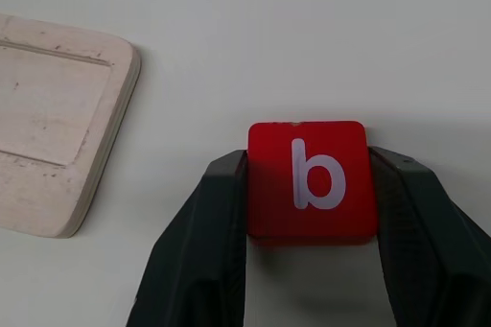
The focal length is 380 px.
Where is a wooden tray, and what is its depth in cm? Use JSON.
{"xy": [50, 87], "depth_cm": 11.7}
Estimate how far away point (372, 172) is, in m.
0.093
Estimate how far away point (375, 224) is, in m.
0.088
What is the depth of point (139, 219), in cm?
10.7
